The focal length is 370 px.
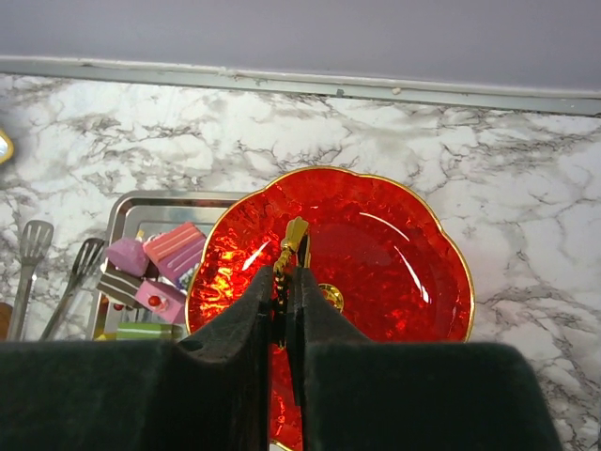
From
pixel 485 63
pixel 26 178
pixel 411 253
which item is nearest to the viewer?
pixel 411 253

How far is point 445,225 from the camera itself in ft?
1.427

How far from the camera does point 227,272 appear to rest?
0.209m

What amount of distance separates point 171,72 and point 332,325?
0.598 m

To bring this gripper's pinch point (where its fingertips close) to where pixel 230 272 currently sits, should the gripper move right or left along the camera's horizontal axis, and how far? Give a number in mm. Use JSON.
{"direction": "left", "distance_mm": 34}

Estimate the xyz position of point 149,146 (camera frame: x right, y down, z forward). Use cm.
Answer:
(-22.9, -12.2, 55.2)

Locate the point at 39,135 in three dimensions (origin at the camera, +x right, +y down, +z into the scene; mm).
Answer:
(-434, -151, 605)

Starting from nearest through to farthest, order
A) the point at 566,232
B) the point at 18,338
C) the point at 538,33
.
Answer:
the point at 538,33
the point at 566,232
the point at 18,338

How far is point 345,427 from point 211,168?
51.7 centimetres

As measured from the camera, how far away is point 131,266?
472 millimetres

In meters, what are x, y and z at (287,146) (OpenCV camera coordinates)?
(-0.020, -0.110, 0.504)

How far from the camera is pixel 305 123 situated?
0.506m

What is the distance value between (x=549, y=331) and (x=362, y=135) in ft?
1.017

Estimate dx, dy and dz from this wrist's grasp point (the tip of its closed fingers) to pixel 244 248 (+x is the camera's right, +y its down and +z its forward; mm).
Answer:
(-26, -6, 63)

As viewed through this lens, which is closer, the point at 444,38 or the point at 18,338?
the point at 444,38

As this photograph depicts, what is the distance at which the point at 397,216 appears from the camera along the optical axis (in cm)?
21.8

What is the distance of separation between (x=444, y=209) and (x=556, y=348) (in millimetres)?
187

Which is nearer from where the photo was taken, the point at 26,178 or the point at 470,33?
the point at 470,33

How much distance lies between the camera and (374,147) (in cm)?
47.8

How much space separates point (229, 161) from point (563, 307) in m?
0.440

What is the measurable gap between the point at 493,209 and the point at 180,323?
0.402 meters

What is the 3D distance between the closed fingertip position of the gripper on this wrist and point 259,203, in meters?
0.077

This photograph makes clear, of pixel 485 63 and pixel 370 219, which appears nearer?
pixel 370 219

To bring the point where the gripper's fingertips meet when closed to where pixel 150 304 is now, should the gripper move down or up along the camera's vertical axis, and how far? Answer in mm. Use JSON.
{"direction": "down", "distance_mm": 75}

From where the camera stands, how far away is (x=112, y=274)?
48.7 cm

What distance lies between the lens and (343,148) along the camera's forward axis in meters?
0.486

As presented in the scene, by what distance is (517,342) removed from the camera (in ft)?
1.293
